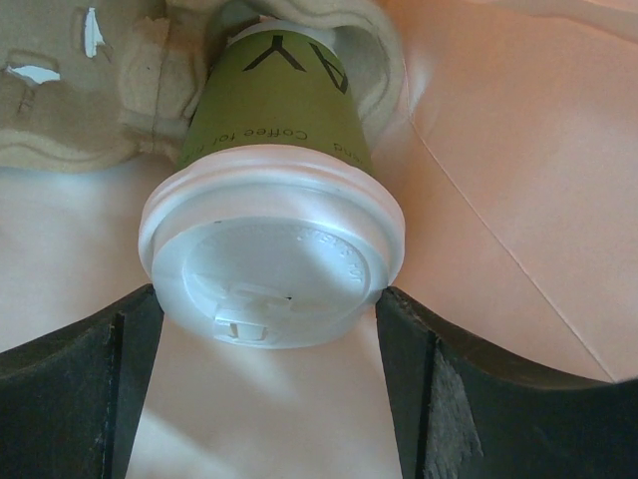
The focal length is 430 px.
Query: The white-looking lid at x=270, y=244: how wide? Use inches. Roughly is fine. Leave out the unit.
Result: 3
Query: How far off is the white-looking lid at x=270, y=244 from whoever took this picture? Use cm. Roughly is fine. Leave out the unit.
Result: 12
